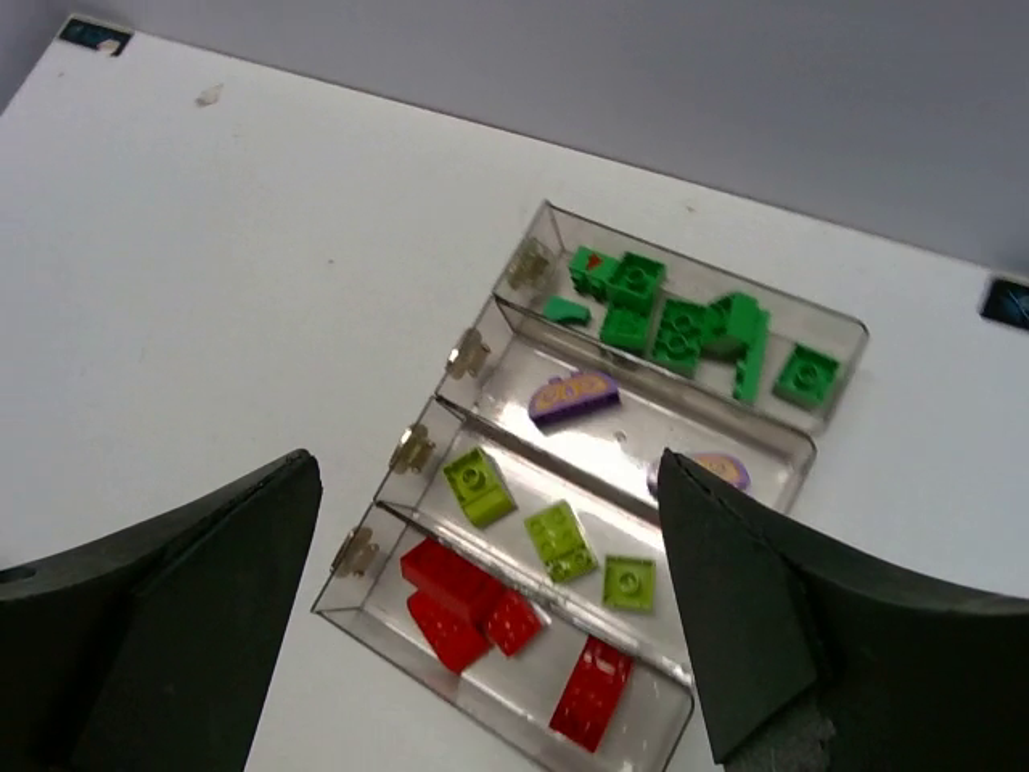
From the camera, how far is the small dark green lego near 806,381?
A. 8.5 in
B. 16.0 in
B

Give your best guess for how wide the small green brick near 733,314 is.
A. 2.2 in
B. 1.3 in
B

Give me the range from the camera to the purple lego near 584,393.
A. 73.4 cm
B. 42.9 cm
B

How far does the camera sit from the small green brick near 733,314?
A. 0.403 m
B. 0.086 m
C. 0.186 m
A

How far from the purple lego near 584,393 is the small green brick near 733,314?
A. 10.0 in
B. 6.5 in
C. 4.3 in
C

